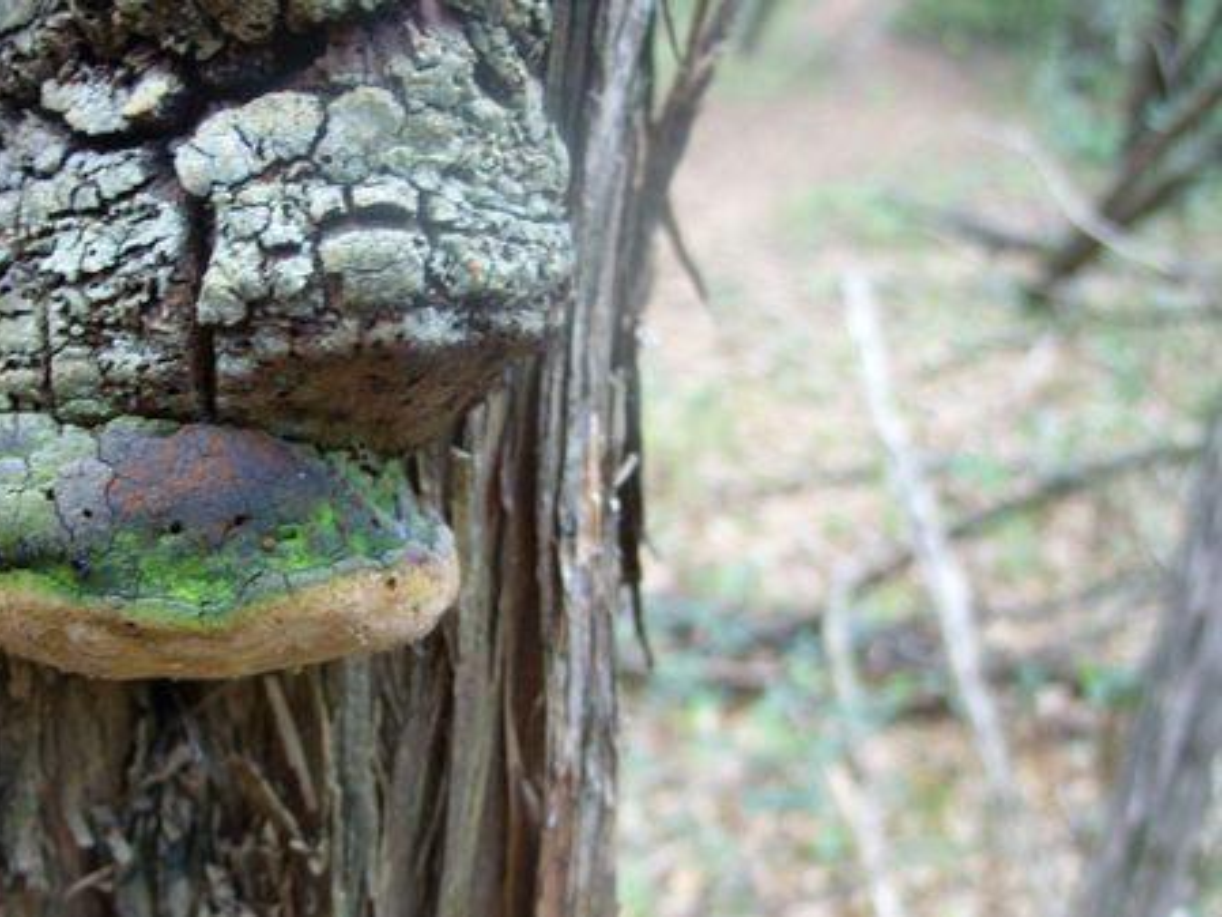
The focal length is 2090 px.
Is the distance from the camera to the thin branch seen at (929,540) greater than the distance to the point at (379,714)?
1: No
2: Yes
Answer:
2
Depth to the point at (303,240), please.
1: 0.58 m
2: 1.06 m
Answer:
2
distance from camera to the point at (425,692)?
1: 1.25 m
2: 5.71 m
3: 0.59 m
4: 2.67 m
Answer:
1
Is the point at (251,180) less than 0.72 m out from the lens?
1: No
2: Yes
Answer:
1
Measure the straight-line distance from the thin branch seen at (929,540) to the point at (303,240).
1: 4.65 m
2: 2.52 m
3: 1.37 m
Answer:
3
